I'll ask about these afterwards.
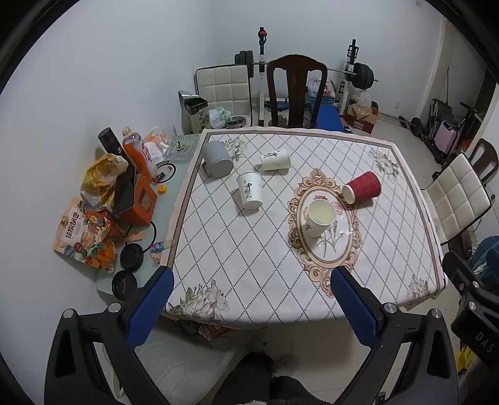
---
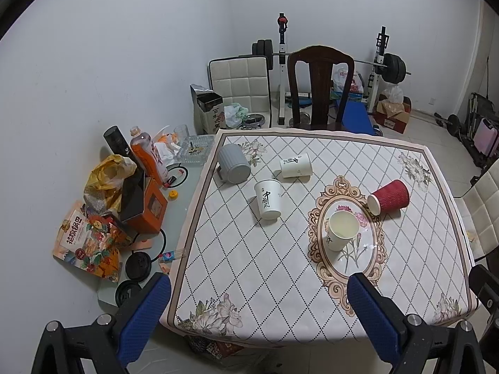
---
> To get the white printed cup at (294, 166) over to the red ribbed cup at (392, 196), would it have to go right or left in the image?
right
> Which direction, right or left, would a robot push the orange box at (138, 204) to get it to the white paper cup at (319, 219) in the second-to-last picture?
right
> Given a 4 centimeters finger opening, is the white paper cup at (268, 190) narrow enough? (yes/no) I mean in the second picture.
no
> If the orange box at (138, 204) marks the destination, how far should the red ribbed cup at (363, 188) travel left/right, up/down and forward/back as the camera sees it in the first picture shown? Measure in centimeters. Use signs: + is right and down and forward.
-66.9, 5.0, -0.7
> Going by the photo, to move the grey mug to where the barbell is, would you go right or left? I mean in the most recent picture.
right
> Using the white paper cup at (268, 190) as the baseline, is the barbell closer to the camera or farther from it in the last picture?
farther
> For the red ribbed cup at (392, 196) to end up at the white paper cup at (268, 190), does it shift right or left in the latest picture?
left
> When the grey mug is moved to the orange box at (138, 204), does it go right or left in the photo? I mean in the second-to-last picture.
left
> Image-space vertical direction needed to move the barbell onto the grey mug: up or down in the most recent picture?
down
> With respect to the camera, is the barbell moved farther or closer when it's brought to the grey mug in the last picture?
closer
